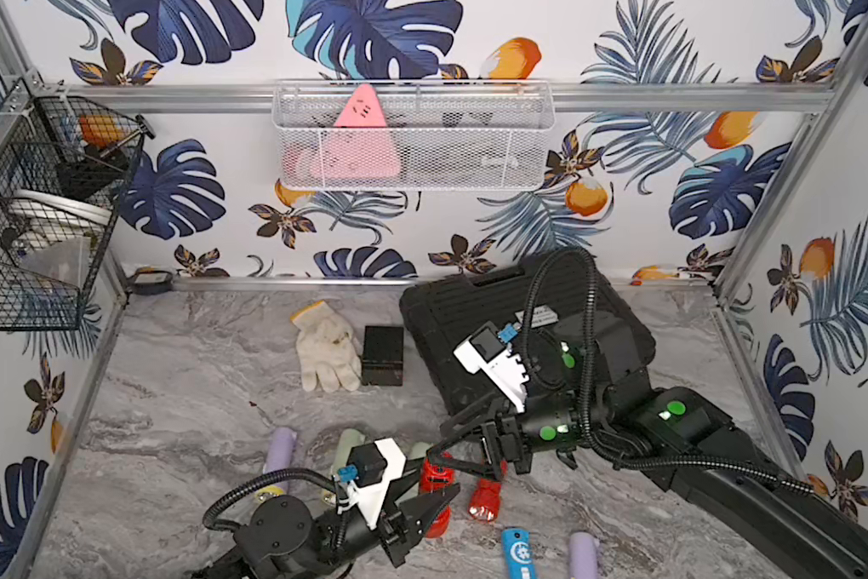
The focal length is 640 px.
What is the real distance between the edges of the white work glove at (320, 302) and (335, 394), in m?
0.20
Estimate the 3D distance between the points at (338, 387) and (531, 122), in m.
0.52
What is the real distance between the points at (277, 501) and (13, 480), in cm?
57.2
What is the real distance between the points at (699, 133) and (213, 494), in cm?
95.8
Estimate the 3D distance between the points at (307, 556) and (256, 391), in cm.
53.1
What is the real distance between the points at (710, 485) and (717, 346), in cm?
73.9
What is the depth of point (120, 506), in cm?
95.2
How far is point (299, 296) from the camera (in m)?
1.23
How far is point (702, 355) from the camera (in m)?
1.14
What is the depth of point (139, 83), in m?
0.95
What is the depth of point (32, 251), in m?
0.85
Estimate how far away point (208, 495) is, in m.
0.96
